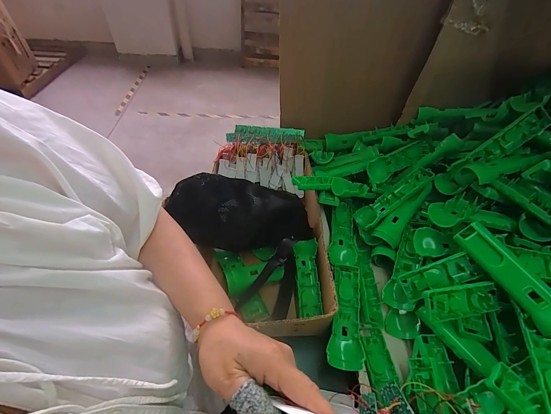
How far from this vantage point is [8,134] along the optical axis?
0.163m

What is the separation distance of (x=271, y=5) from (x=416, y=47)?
140.2 cm

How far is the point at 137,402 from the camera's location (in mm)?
205

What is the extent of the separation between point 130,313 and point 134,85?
179.3cm

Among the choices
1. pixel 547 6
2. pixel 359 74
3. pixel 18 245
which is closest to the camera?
pixel 18 245

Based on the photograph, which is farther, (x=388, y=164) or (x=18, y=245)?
(x=388, y=164)

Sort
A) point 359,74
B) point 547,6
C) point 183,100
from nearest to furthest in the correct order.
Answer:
point 547,6 < point 359,74 < point 183,100

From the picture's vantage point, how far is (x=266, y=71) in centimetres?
205.0

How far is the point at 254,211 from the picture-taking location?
48.8 cm

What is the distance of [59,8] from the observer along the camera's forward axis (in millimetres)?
1296

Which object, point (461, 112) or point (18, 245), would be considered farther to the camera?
point (461, 112)

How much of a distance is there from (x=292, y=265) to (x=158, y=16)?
1.577 metres

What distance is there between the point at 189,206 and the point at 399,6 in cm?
51.4

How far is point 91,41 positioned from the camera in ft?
4.942

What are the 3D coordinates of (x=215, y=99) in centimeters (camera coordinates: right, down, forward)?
(-40.5, -72.3, 182.7)

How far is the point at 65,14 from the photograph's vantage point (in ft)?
4.333

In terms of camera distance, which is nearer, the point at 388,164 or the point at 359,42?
the point at 388,164

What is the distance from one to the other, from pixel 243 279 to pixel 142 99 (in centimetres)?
161.1

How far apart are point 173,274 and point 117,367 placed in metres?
0.098

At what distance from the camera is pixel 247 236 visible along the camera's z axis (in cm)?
47.2

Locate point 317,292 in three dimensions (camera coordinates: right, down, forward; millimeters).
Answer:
(72, 148, 476)

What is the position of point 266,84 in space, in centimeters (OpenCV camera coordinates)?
(-6.6, -89.7, 200.1)

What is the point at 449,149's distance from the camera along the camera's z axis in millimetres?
514
